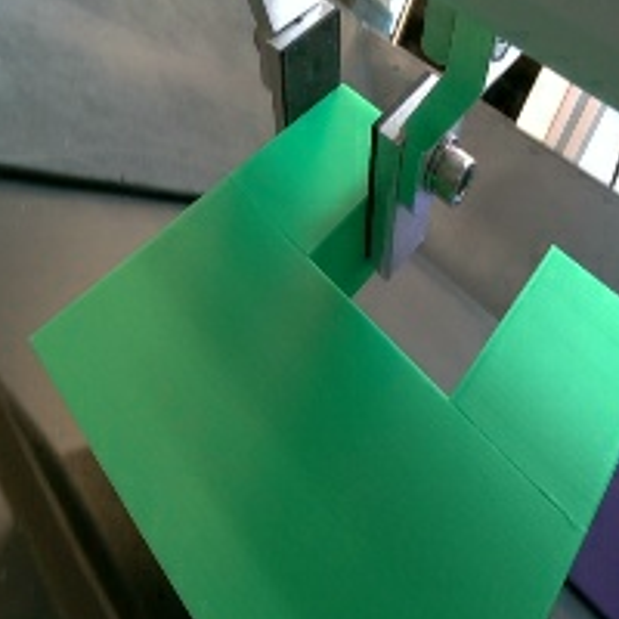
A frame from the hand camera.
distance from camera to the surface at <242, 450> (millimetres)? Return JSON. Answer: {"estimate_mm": 95}
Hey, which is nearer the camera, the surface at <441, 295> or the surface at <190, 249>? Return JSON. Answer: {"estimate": "surface at <190, 249>"}
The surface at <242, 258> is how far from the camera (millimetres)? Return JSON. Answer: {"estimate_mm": 116}
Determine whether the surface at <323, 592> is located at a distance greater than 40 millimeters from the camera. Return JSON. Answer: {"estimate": true}
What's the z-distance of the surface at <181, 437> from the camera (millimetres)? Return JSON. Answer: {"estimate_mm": 97}
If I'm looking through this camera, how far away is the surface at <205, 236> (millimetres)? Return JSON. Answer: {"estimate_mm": 120}
